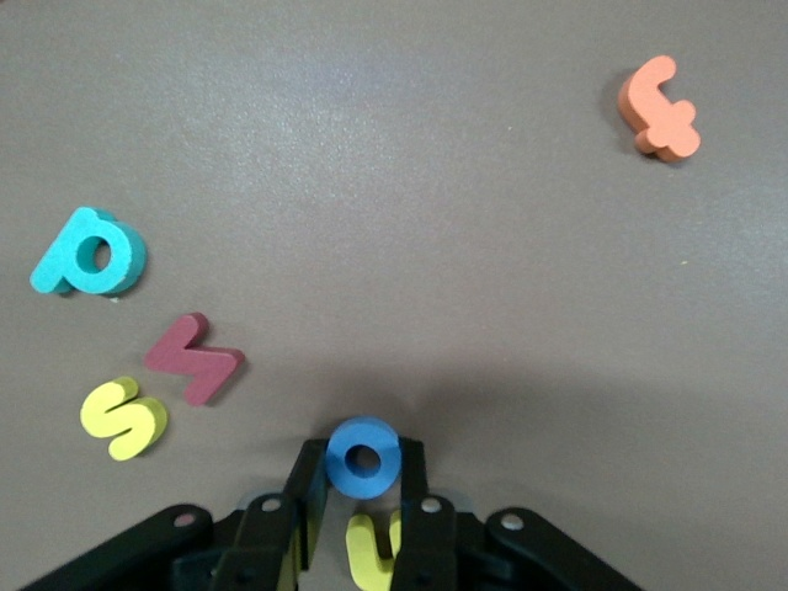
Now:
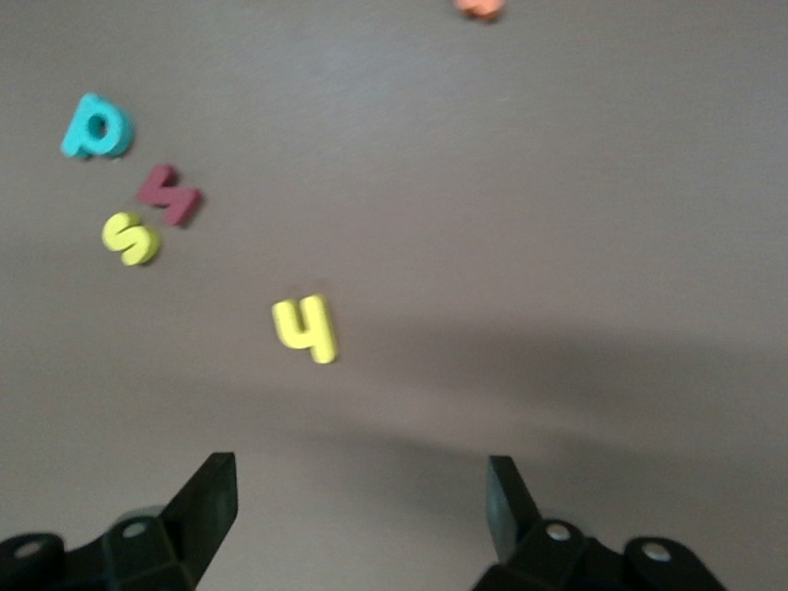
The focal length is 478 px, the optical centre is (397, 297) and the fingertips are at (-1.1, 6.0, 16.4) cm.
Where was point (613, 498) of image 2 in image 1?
out of view
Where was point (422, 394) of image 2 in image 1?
out of view
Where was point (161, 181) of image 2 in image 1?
[189, 339]
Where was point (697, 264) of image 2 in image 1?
out of view
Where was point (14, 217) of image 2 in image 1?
out of view
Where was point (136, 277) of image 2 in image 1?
[128, 476]
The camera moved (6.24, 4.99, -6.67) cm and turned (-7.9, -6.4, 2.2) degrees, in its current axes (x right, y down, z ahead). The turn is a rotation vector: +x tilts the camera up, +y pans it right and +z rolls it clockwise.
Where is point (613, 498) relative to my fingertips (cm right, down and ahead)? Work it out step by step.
Same point in image 1: out of view, so can't triangulate
Estimated depth ≈ 23.2 cm
Right of the camera ≈ 10.6 cm
Down from the camera ≈ 9.9 cm
Offset = (right, down, depth) - fingertips = (10.6, 9.9, 23.2) - (-1.1, 6.0, 16.4) = (11.7, 3.9, 6.8) cm
Between the fingers? no
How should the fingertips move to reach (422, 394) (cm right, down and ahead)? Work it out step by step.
Same point in image 1: out of view, so can't triangulate
Estimated depth ≈ 23.6 cm
Right of the camera = (x - centre x) × depth / focal length = (422 - 397) × 23.6 / 478 = 1.2 cm
Down from the camera = (y - centre y) × depth / focal length = (394 - 297) × 23.6 / 478 = 4.8 cm
Offset = (right, down, depth) - fingertips = (1.2, 4.8, 23.6) - (-1.1, 6.0, 16.4) = (2.3, -1.2, 7.2) cm
Between the fingers? no
